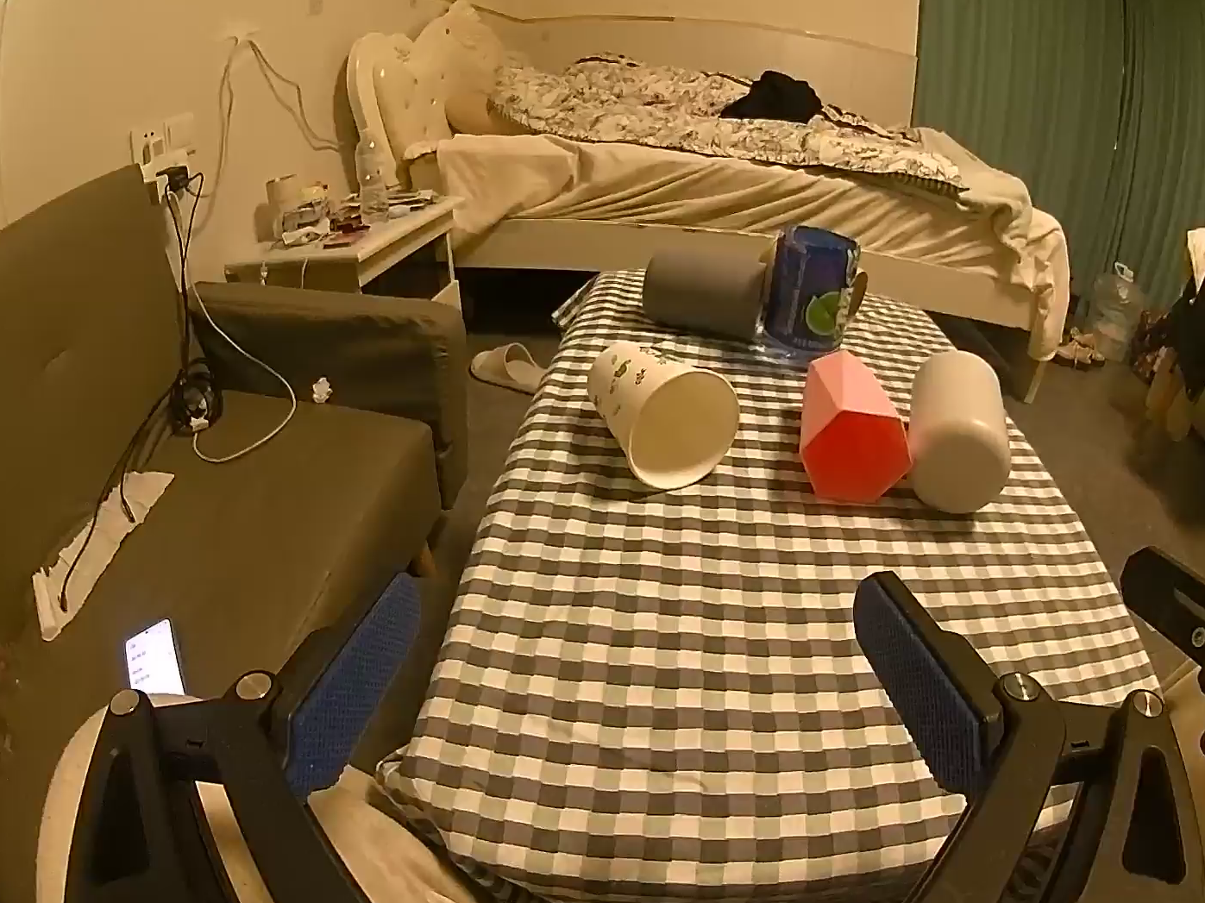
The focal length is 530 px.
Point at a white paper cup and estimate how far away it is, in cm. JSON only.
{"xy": [662, 413], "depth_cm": 28.3}
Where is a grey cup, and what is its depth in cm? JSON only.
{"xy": [705, 292], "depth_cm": 43.7}
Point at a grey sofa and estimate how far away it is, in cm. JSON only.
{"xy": [224, 489], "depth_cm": 54.2}
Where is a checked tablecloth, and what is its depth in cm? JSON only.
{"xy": [655, 653], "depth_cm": 21.5}
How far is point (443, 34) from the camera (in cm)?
140.9
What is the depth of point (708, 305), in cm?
43.9
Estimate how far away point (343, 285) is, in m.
0.871
